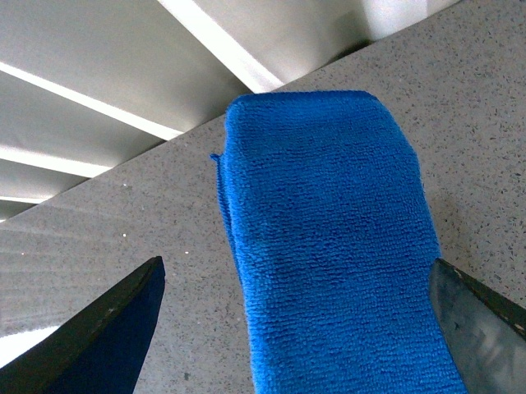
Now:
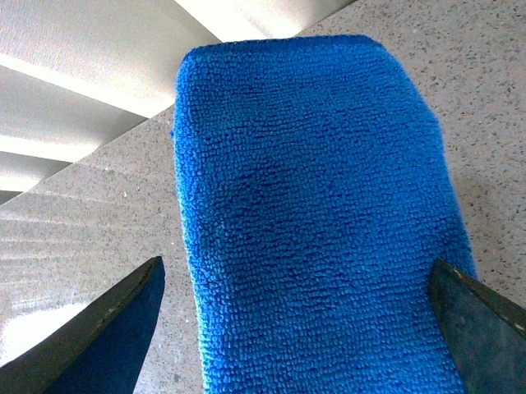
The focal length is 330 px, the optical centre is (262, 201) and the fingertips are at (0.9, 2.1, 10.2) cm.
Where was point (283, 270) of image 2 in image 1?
[308, 255]
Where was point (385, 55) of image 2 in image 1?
[378, 105]
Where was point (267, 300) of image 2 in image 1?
[298, 275]
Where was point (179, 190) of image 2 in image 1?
[230, 198]
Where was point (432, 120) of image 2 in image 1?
[412, 153]
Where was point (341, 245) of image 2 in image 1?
[349, 238]
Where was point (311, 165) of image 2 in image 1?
[327, 182]
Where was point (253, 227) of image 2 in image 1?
[287, 225]
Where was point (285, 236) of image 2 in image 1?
[310, 231]
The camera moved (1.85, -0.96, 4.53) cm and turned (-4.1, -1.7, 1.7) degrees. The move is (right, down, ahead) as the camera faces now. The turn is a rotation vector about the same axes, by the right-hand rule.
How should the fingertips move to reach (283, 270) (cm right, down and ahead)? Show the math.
Same point in image 1: (308, 255)
Lens distortion: small
Without the rotation = (308, 255) rotated by (4.1, 1.7, -1.7) degrees = (319, 230)
Disparity in y = 230 - 270 = -40 px
Pixels from centre = 230 - 201 = 29 px
Depth = (focal length * move down - pixels from centre * move ahead) / disparity = (330 * (-0.96) - 29 * 4.53) / (-40) = (-316.8 - 131.37) / (-40) = -448.17 / (-40) = 11.2 cm
Right of the camera = (x - centre x) * depth / focal length = (283 - 262) * 11.2 / 330 = 0.7 cm
Down from the camera = (y - centre y) * depth / focal length = (270 - 201) * 11.2 / 330 = 2.3 cm
From the fingertips = (right, down, depth) - fingertips = (0.7, 2.3, 11.2) - (0.9, 2.1, 10.2) = (-0.2, 0.2, 1.0) cm
Is that point where the fingertips would close? maybe
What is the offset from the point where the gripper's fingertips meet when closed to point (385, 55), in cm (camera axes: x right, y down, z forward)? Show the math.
Same point in image 1: (378, 105)
Lens distortion: small
Without the rotation = (378, 105) rotated by (4.1, 1.7, -1.7) degrees = (389, 74)
Disparity in y = 74 - 55 = 19 px
Pixels from centre = 74 - 201 = -127 px
Depth = (focal length * move down - pixels from centre * move ahead) / disparity = (330 * (-0.96) - (-127) * 4.53) / 19 = (-316.8 - (-575.31)) / 19 = 258.51 / 19 = 13.6 cm
Right of the camera = (x - centre x) * depth / focal length = (385 - 262) * 13.6 / 330 = 5.1 cm
Down from the camera = (y - centre y) * depth / focal length = (55 - 201) * 13.6 / 330 = -6.0 cm
From the fingertips = (right, down, depth) - fingertips = (5.1, -6.0, 13.6) - (0.9, 2.1, 10.2) = (4.2, -8.1, 3.4) cm
Is that point where the fingertips would close? no
